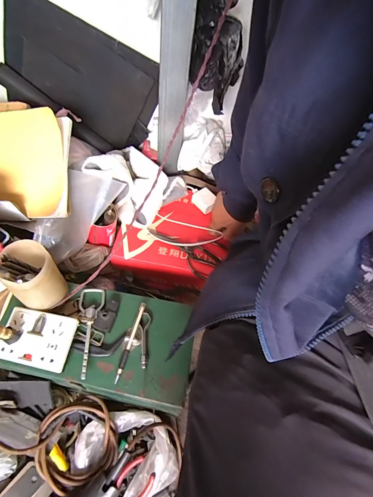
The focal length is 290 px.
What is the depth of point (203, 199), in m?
0.665
